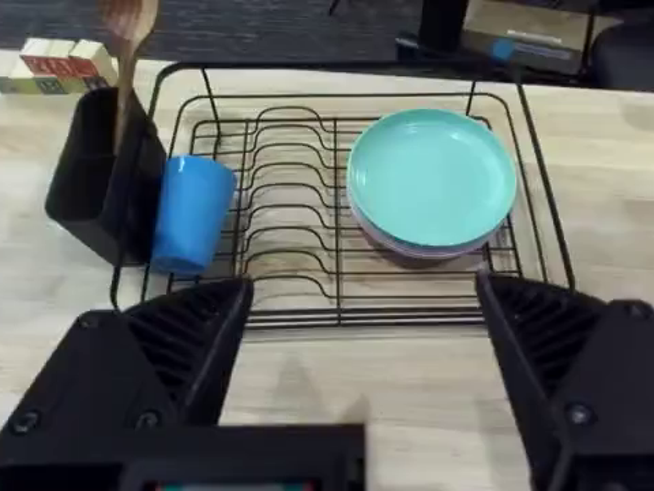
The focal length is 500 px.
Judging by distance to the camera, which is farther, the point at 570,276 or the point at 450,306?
the point at 450,306

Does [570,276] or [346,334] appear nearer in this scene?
[570,276]

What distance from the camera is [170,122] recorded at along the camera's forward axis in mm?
647

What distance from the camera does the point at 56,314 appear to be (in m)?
0.53

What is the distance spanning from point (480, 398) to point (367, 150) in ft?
0.92

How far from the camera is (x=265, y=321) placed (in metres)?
0.51

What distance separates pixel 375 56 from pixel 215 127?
139.1 centimetres

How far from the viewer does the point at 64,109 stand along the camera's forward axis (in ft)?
2.18

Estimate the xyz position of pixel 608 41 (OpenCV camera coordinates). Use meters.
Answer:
(0.752, -0.546, 1.280)

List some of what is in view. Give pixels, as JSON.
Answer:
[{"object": "black wire rack", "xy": [323, 205]}]

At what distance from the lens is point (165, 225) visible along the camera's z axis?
1.578ft

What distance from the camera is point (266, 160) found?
2.001 feet

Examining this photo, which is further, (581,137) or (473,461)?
(581,137)

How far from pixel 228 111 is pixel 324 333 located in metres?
0.33

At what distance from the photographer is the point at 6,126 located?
2.148 ft

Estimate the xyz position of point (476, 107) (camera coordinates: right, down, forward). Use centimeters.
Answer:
(19.6, -18.2, 64.1)

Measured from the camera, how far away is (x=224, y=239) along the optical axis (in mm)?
559

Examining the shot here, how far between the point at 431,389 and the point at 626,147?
39.7cm
